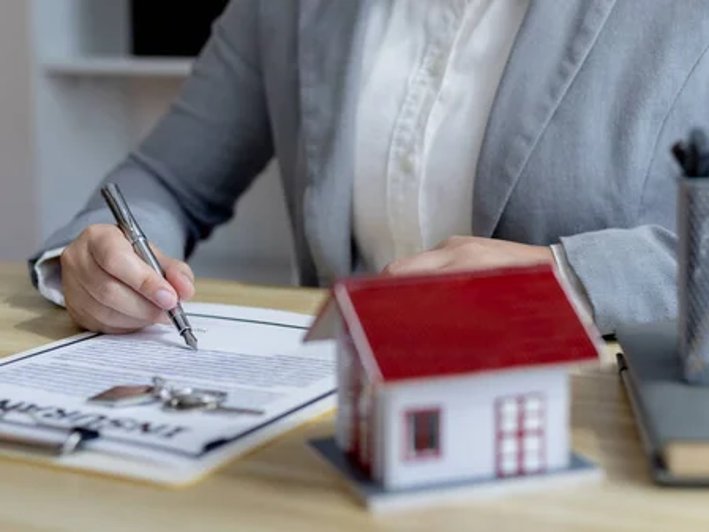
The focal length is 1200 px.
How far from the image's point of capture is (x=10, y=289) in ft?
3.65

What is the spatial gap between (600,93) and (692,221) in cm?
46

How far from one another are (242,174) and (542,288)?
82cm

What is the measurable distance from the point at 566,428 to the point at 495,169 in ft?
1.79

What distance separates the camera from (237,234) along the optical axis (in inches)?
92.6

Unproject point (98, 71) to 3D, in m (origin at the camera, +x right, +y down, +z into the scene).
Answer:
(-0.46, -0.35, 2.14)

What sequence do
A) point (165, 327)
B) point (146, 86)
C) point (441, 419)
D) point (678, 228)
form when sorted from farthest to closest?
point (146, 86) > point (165, 327) > point (678, 228) > point (441, 419)

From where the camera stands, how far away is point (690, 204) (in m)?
0.64

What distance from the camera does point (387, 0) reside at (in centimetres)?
122

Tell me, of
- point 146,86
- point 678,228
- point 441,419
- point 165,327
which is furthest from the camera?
point 146,86

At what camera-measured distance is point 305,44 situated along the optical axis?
4.10ft

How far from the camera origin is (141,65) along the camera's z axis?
2.10 metres

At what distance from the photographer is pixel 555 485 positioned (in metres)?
0.58

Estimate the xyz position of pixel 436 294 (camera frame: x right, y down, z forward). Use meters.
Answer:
(0.04, 0.01, 0.58)

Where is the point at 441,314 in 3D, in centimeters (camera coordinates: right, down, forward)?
(4, 2, 57)

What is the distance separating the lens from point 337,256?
122 cm

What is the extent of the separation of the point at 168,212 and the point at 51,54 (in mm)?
1069

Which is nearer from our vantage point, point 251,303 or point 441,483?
point 441,483

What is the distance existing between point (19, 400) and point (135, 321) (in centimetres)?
20

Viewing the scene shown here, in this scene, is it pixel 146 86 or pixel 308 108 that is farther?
pixel 146 86

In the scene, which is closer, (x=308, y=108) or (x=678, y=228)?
(x=678, y=228)

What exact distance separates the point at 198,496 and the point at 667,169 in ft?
2.20

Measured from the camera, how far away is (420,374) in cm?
54
